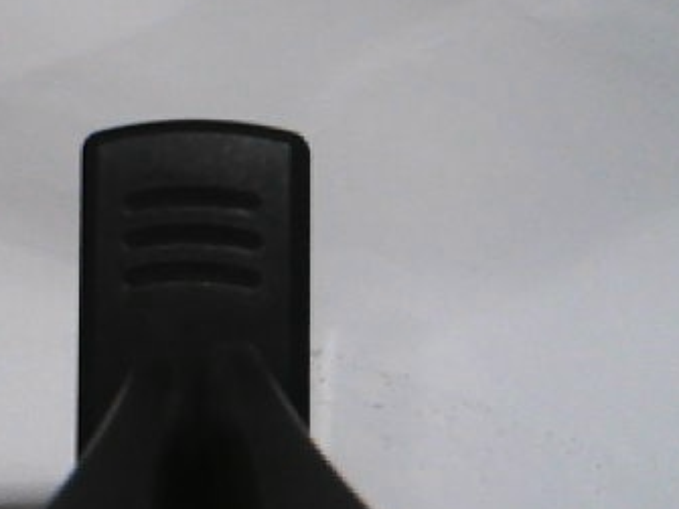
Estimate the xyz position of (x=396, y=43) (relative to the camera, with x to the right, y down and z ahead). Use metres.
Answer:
(0.014, -0.051, 0.242)

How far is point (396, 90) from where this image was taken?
238mm

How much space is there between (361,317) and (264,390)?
0.380 feet

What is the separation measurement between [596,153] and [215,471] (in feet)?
0.52

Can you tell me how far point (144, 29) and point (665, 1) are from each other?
12.5 cm

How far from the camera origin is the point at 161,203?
131mm

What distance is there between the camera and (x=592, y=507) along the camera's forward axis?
0.682 ft

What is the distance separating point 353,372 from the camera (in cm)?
21.5

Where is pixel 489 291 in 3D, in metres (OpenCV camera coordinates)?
(0.031, 0.008, 0.222)

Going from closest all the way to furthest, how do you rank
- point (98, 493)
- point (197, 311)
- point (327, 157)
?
1. point (98, 493)
2. point (197, 311)
3. point (327, 157)

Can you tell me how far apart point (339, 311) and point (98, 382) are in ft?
0.32

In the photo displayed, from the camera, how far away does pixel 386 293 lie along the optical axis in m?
0.22

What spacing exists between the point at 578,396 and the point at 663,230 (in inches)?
1.66

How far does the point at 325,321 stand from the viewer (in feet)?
0.72

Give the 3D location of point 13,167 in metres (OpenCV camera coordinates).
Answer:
(-0.078, -0.020, 0.229)

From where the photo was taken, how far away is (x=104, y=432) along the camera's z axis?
9.4cm

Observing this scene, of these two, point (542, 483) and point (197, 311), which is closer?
point (197, 311)

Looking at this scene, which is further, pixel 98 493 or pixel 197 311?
pixel 197 311

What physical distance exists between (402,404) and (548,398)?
0.095ft

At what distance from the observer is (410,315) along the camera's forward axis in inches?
8.65

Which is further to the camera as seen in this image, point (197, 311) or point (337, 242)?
point (337, 242)

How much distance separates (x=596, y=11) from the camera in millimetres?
247

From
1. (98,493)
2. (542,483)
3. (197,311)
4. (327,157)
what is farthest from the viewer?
(327,157)
